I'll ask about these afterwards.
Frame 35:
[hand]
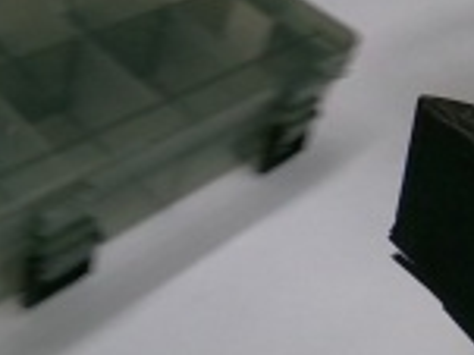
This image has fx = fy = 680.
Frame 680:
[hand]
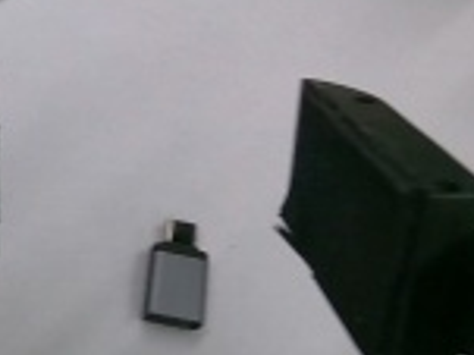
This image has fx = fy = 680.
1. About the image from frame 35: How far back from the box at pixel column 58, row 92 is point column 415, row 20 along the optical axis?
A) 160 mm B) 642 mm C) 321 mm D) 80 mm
A
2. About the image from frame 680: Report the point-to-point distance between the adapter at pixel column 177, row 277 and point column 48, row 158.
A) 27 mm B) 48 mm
B
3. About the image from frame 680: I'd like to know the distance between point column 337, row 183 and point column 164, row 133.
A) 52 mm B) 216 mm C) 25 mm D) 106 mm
D
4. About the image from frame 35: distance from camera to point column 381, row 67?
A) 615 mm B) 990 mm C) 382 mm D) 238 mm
C
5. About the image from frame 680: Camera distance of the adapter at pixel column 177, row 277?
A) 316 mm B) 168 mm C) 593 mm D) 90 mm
B
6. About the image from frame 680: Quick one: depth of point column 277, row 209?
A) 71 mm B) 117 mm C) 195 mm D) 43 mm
C
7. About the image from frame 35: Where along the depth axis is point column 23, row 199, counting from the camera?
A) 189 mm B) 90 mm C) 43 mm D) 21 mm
A
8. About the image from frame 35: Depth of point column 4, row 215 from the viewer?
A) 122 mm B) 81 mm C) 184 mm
C
